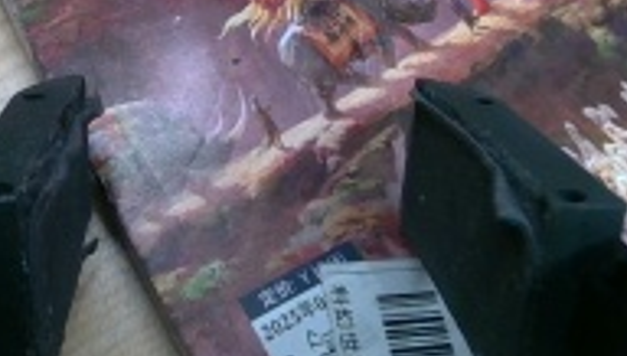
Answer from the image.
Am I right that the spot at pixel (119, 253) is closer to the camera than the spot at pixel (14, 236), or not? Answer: no
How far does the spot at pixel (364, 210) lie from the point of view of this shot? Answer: 10.3 cm
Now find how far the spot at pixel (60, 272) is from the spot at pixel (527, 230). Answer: 5.0 cm
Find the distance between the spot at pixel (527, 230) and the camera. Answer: 7.5 cm
